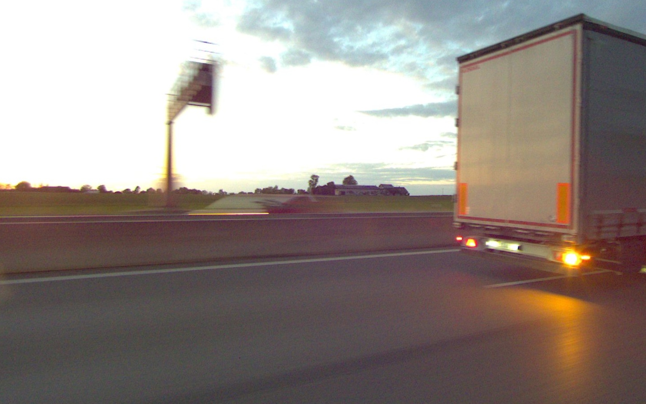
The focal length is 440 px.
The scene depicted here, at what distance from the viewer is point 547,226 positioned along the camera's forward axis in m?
5.77

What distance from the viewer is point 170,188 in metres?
29.2

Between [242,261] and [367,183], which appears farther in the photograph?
[242,261]

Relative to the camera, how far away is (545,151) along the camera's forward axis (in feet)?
18.6

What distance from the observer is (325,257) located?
9.91m

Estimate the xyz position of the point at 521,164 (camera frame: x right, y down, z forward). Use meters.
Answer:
(2.59, -0.47, 5.54)

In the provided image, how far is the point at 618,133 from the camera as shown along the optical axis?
646 cm

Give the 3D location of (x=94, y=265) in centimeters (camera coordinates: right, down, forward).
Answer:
(-410, 110, 830)

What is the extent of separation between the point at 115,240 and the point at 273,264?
116 inches

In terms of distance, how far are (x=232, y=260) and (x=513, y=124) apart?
6025 millimetres

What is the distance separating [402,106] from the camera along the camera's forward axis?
7.27 m

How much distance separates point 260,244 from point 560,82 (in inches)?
258

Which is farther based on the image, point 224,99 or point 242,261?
point 224,99

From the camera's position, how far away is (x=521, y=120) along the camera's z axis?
17.5 feet

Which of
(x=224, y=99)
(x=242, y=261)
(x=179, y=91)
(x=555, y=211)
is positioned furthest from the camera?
(x=179, y=91)

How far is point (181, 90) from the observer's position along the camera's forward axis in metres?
23.3

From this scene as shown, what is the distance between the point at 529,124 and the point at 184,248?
6.74 meters

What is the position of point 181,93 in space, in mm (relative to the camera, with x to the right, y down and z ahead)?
(-7221, -5372, 23125)

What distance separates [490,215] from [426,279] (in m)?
2.06

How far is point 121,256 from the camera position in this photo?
851 centimetres

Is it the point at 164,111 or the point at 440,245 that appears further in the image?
the point at 164,111

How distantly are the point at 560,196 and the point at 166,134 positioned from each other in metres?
27.1

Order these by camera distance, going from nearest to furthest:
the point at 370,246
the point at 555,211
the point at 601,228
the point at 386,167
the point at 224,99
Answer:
the point at 555,211
the point at 601,228
the point at 386,167
the point at 370,246
the point at 224,99
